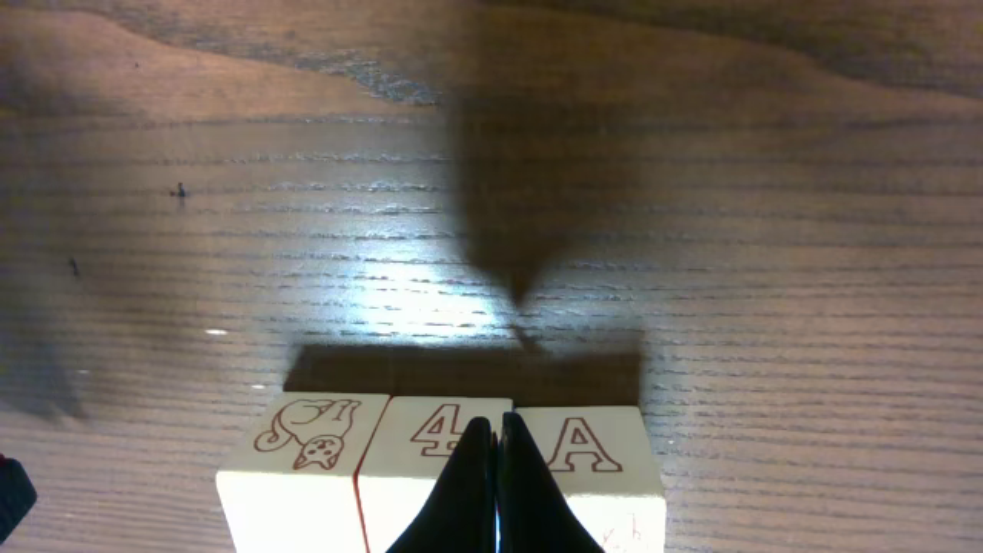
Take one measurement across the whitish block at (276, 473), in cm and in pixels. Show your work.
Actual size ≈ 2.9 cm
Endpoints: (218, 473), (354, 473)
Size in pixels = 354 − 218 = 136 px
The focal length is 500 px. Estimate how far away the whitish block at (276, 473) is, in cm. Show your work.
Distance = focal length × actual size ÷ size in pixels = 500 × 2.9 ÷ 136 = 10.7 cm
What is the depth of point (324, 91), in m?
0.10
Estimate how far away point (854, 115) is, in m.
0.09
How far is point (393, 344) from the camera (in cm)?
12.1
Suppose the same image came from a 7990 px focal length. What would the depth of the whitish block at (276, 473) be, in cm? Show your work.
Distance = focal length × actual size ÷ size in pixels = 7990 × 2.9 ÷ 136 = 170.4 cm
